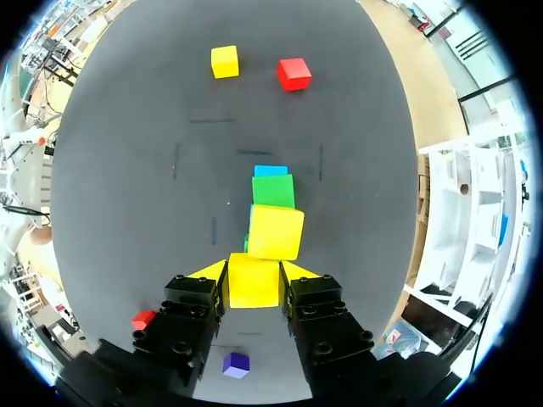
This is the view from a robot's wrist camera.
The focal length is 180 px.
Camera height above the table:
0.189 m.
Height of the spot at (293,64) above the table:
0.029 m.
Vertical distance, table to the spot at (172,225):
0.000 m.
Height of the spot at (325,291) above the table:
0.127 m.
